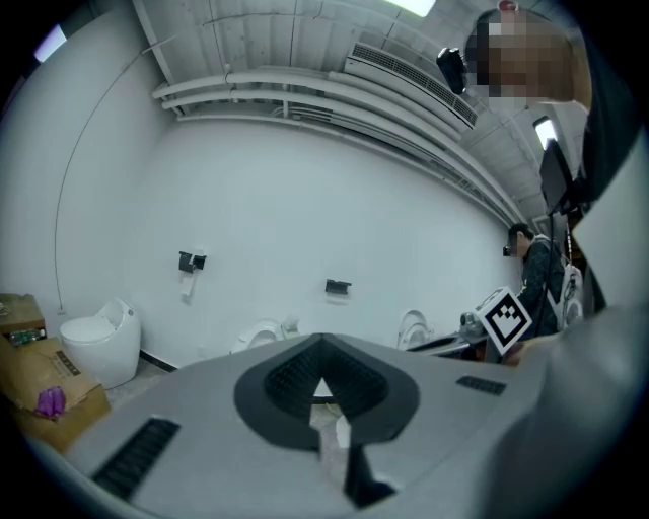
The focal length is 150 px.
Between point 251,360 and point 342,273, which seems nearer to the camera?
point 251,360

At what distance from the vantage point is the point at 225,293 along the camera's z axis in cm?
103.0

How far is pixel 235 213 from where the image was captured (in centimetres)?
110.1

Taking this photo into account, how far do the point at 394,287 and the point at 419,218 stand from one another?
81.1 centimetres

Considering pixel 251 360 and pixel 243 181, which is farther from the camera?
pixel 243 181

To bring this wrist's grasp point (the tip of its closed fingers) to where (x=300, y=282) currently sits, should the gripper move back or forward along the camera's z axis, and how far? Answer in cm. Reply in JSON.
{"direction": "forward", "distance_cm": 104.2}

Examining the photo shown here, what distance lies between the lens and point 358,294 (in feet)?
4.045

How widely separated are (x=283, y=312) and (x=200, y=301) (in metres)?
0.669

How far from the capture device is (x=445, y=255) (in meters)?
1.496

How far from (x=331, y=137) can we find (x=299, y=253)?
1285 mm

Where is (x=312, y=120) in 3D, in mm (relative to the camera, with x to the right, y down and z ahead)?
(-111, -1468, 1278)

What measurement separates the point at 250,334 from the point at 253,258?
1.845 feet

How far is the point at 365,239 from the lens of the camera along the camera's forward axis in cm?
129.7

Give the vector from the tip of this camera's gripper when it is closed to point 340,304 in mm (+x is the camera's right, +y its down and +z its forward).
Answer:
(126, 310, 1084)

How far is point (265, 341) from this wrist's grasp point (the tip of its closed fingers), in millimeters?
865

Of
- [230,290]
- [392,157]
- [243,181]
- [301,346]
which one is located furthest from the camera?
[392,157]

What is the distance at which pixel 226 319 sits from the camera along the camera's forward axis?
100.7 cm

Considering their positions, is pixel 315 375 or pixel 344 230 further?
pixel 344 230

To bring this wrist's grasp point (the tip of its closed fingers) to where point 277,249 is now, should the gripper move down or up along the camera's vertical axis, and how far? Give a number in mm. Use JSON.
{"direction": "up", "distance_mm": 127}

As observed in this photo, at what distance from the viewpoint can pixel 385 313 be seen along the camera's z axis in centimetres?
126.2

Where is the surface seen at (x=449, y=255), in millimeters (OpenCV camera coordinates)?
(1495, -42, 1514)

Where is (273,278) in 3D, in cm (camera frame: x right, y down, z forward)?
(-37.7, 14.2, 111.3)

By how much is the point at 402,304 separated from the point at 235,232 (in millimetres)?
1562

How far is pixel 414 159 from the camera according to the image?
1484mm

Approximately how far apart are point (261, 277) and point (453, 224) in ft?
7.487

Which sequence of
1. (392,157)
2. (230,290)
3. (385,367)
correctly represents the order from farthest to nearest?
1. (392,157)
2. (230,290)
3. (385,367)

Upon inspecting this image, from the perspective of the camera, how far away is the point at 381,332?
1233mm
